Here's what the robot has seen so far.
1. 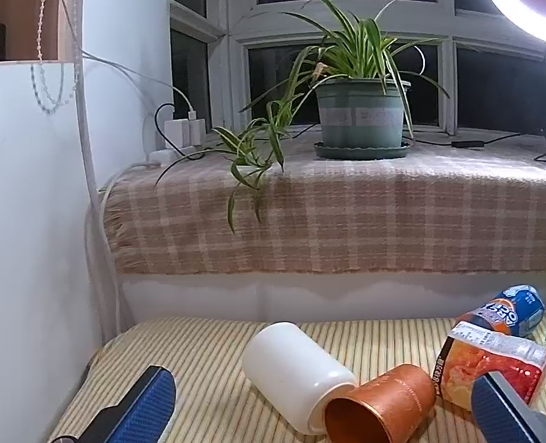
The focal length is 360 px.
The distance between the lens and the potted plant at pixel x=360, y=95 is 464 mm.
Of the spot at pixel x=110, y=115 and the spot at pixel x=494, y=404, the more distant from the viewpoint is the spot at pixel x=110, y=115.
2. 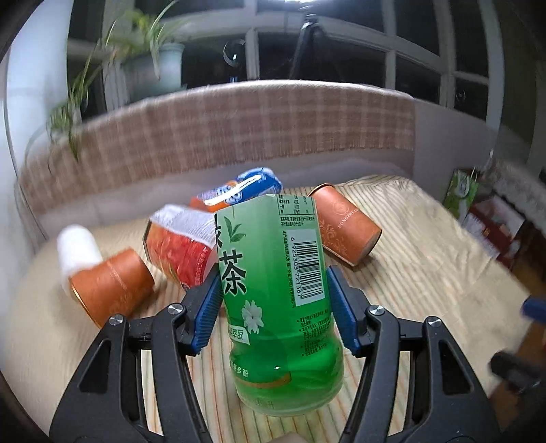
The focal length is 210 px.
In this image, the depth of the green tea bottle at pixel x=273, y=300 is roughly 83 mm.
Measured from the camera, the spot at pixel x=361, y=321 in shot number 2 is 69 mm away.
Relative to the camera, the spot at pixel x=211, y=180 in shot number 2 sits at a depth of 345 mm.
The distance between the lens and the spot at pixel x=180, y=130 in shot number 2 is 284 mm.
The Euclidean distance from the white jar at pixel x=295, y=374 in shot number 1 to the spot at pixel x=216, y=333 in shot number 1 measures 201 mm.
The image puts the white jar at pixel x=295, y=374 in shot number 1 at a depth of 272 mm.
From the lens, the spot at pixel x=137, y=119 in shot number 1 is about 588 mm away.
